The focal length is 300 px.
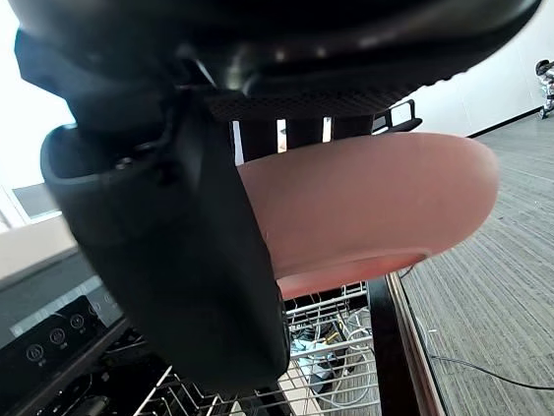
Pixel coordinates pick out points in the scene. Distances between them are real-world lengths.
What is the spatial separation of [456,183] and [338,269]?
0.187ft

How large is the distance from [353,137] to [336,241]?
0.03 m

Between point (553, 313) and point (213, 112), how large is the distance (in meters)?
1.15

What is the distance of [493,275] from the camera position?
1092 mm

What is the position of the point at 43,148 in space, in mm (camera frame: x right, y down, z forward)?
(-43, -11, 56)

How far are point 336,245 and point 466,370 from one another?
0.96 metres

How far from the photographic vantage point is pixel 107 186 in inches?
2.07

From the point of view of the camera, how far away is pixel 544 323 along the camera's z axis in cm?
80.6

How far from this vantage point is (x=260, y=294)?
0.234 ft

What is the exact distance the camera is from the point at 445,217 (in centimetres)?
9.7

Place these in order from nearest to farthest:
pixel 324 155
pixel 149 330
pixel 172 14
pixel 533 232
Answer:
pixel 172 14, pixel 149 330, pixel 324 155, pixel 533 232

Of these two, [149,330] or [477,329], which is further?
[477,329]

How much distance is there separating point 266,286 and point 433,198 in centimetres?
6.2

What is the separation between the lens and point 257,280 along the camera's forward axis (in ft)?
0.23

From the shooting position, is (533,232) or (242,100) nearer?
(242,100)

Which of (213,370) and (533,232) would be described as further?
(533,232)

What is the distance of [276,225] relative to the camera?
8.9 centimetres

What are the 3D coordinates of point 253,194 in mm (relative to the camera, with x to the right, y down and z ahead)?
(-7, -4, 89)

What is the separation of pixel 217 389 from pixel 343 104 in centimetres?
7.9

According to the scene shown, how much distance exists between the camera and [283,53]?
0.155 feet

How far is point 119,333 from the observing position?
41.7 cm

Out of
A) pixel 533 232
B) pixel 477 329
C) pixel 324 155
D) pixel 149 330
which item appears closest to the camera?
pixel 149 330

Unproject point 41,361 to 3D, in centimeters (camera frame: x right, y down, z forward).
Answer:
(-25.3, 16.5, 32.6)
